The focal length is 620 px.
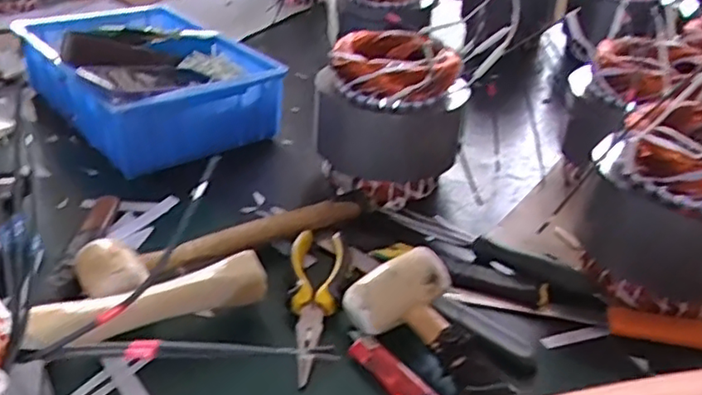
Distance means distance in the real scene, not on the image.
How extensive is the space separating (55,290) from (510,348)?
13.39 inches

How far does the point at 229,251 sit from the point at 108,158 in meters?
0.21

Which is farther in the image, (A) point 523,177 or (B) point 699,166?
(A) point 523,177

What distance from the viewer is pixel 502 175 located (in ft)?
2.29

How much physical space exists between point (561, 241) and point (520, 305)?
12.5 centimetres

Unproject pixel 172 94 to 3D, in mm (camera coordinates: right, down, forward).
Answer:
(-180, -104, 630)

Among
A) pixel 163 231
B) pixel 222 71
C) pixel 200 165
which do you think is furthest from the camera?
pixel 222 71

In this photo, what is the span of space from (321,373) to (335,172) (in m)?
0.27

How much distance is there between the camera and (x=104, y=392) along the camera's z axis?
0.41 metres

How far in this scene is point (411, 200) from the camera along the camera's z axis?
64.5 cm

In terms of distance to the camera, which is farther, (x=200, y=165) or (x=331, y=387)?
(x=200, y=165)

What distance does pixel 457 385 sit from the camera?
0.41 m

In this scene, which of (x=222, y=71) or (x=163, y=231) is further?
(x=222, y=71)

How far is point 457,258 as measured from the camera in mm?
570

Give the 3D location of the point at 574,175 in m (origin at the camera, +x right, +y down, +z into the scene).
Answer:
(0.249, -0.025, 0.695)

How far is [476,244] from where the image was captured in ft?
1.85

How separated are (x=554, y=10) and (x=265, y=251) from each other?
0.80 metres

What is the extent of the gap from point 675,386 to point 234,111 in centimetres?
54.9

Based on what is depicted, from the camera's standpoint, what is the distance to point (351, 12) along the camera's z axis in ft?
3.10

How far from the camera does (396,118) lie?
1.928 feet

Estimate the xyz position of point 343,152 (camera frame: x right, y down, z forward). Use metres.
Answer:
(-0.008, -0.046, 0.638)

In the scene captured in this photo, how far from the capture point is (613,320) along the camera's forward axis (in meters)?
0.49

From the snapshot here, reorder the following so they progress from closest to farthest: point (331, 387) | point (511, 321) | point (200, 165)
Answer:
point (331, 387)
point (511, 321)
point (200, 165)
